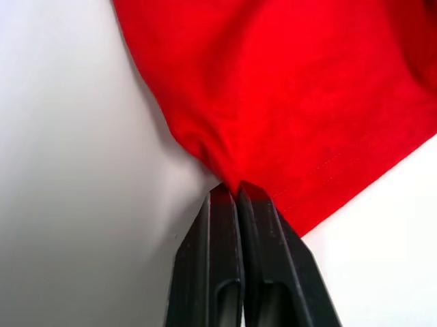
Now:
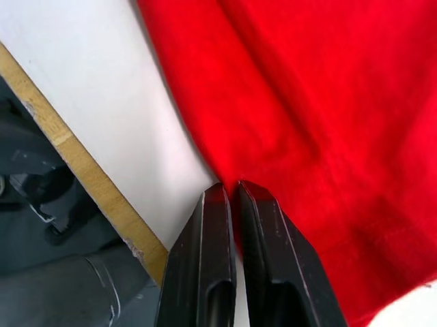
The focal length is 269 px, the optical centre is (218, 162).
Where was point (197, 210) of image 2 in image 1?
on the gripper
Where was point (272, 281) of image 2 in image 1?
on the gripper
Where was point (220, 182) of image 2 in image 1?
on the gripper
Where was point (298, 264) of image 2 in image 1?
on the gripper
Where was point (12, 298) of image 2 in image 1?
out of view
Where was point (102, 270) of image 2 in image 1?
out of view
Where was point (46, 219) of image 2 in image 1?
out of view
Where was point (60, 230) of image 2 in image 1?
out of view
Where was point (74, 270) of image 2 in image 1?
out of view
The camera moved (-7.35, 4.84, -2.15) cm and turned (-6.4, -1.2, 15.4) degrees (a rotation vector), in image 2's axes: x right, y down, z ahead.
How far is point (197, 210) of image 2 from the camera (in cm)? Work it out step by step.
Match in image 1: it moves with the camera, so can't triangulate
Depth ≈ 7.6 cm
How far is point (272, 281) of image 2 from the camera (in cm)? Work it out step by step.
Match in image 1: it moves with the camera, so can't triangulate
Depth ≈ 5.7 cm
